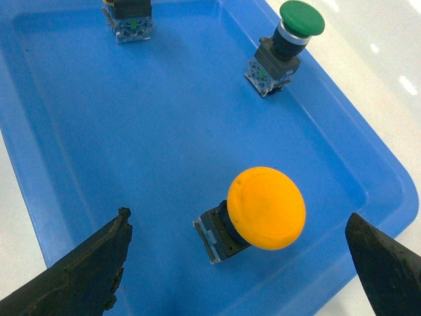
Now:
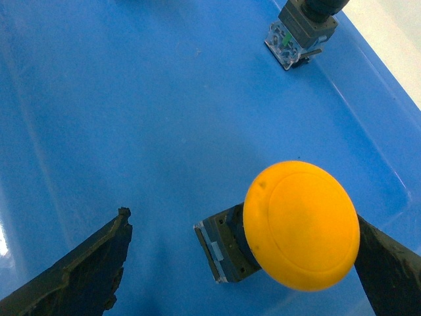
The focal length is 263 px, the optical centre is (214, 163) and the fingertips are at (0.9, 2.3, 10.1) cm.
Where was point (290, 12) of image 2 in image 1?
[263, 53]
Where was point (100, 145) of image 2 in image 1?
[117, 162]
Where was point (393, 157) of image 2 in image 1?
[352, 162]
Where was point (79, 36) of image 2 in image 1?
[96, 79]
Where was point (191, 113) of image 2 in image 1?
[187, 135]
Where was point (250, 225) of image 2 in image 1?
[231, 207]
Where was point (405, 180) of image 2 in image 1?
[363, 181]
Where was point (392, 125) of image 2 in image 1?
[349, 137]
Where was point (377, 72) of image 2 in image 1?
[335, 96]
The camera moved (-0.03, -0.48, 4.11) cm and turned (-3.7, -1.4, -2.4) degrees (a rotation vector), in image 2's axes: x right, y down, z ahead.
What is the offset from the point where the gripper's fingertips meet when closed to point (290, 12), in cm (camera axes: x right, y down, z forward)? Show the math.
In image 1: (263, 53)
Lens distortion: small, but there's too little parallax to triangulate reliably
Estimated depth: about 17.9 cm
Right of the camera = (x - centre x) * depth / focal length = (290 - 214) * 17.9 / 263 = 5.2 cm
Down from the camera = (y - centre y) * depth / focal length = (12 - 163) * 17.9 / 263 = -10.3 cm
From the fingertips = (right, down, depth) - fingertips = (5.2, -10.3, 17.9) - (0.9, 2.3, 10.1) = (4.3, -12.6, 7.8) cm
Between the fingers? no
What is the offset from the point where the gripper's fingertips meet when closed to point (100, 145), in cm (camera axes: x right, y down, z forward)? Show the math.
In image 1: (117, 162)
Lens distortion: small
Corrected for the turn = (117, 162) rotated by (3.7, 1.4, 2.4) degrees = (124, 141)
Parallax in x = 124 - 100 = 24 px
Pixels from centre = 124 - 214 = -90 px
Depth = (focal length * move right - pixels from centre * move ahead) / parallax = (263 * (-0.03) - (-90) * 4.11) / 24 = (-7.89 - (-369.9)) / 24 = 362.01 / 24 = 15.1 cm
Right of the camera = (x - centre x) * depth / focal length = (100 - 214) * 15.1 / 263 = -6.5 cm
Down from the camera = (y - centre y) * depth / focal length = (145 - 163) * 15.1 / 263 = -1.0 cm
From the fingertips = (right, down, depth) - fingertips = (-6.5, -1.0, 15.1) - (0.9, 2.3, 10.1) = (-7.4, -3.3, 5.0) cm
Between the fingers? no
